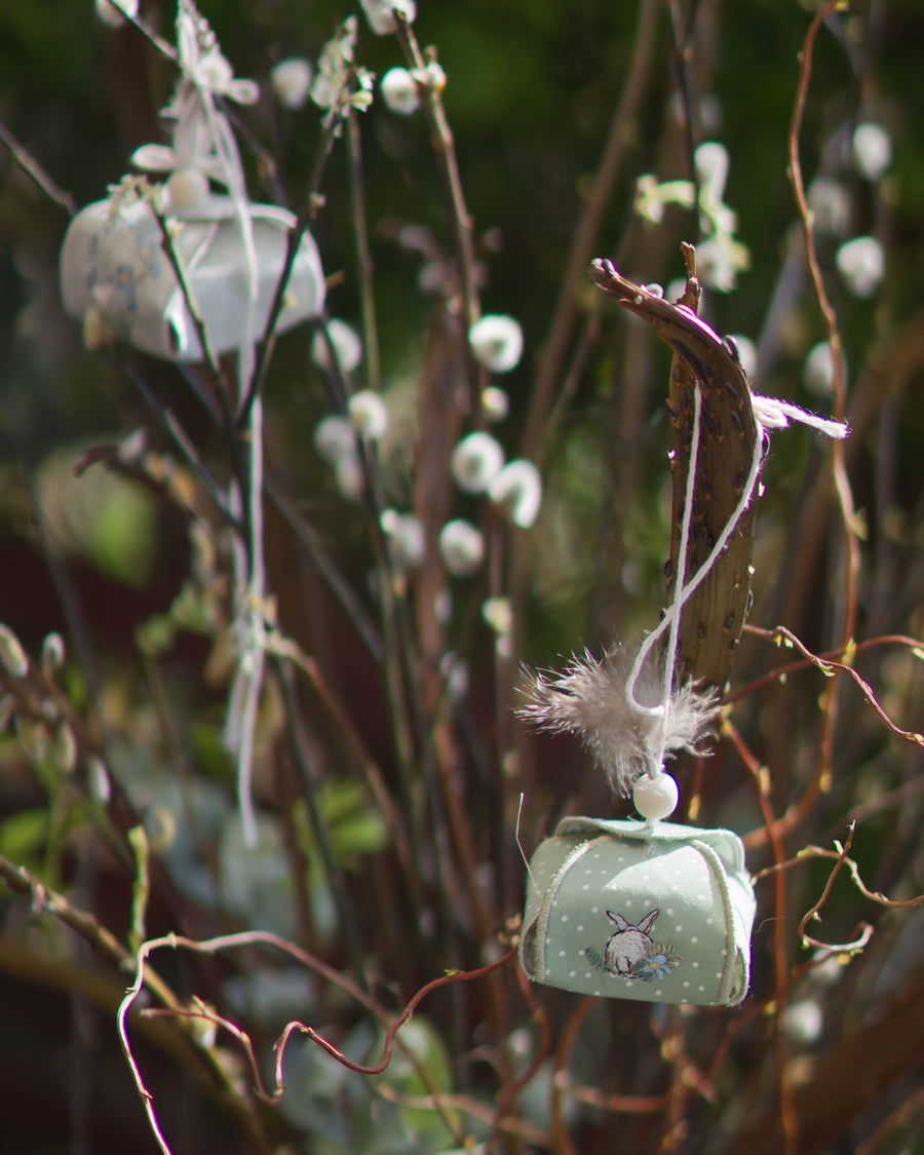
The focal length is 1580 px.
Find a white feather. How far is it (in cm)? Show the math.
Location: (616, 715)
Edge pixels: (521, 690), (708, 731)
Apparent size = √((708 − 521)² + (731 − 690)²) = 191 px
Actual size ≈ 5.2 cm
Distance from the camera = focal length × actual size ÷ apparent size = 1580 × 5.2 ÷ 191 = 43.0 cm
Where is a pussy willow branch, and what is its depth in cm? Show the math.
Location: (453, 202)
Edge pixels: (400, 11), (480, 421)
Apparent size = √((480 − 400)² + (421 − 11)²) = 418 px
Actual size ≈ 13.1 cm
Distance from the camera = focal length × actual size ÷ apparent size = 1580 × 13.1 ÷ 418 = 49.5 cm
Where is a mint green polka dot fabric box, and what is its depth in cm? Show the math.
Location: (640, 913)
Edge pixels: (527, 898), (751, 926)
Apparent size = √((751 − 527)² + (926 − 898)²) = 226 px
Actual size ≈ 6.0 cm
Distance from the camera = focal length × actual size ÷ apparent size = 1580 × 6.0 ÷ 226 = 41.9 cm
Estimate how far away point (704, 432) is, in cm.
40.5
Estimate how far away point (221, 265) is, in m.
0.502
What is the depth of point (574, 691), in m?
0.429
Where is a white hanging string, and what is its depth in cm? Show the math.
Location: (682, 592)
Edge pixels: (650, 776), (775, 398)
Apparent size = √((775 − 650)² + (776 − 398)²) = 398 px
Actual size ≈ 10.3 cm
Distance from the camera = focal length × actual size ÷ apparent size = 1580 × 10.3 ÷ 398 = 40.9 cm
